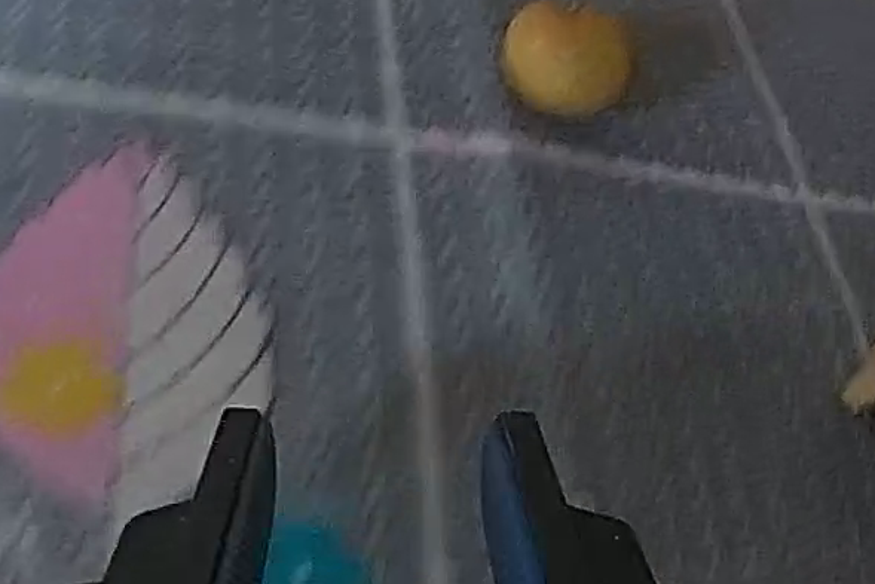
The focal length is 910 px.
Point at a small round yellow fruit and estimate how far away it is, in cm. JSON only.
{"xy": [568, 57], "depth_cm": 18.8}
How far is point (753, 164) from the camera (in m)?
0.212
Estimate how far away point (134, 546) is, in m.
0.092
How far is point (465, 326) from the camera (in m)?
0.163
